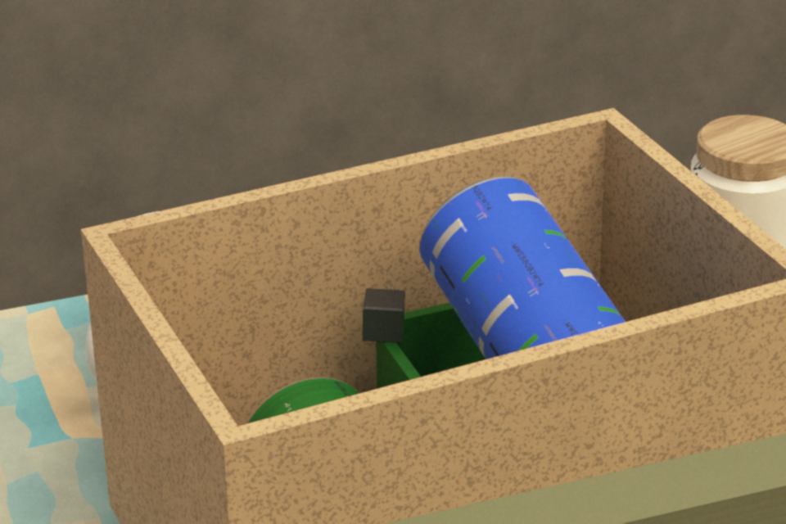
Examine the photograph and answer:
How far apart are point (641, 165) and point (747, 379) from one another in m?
0.158

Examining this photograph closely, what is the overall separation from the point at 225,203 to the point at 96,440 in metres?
0.193

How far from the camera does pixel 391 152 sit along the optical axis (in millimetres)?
1685

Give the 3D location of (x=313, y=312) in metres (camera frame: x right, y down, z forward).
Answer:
(-0.042, 0.026, 1.108)

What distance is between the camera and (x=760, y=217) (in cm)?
124.3

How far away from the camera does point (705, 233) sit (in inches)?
41.70

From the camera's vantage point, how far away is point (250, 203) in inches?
41.71

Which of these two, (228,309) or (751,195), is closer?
(228,309)

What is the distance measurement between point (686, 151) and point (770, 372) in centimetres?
79.9

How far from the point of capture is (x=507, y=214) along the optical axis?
1026 mm

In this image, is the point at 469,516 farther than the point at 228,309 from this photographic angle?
No

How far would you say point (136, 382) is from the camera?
100.2cm

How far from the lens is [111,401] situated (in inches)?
41.80

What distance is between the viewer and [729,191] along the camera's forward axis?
1.237 metres

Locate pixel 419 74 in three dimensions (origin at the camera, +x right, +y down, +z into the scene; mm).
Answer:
(21, -147, 1658)

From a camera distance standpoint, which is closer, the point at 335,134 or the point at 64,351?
the point at 64,351

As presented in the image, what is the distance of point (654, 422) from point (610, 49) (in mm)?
767
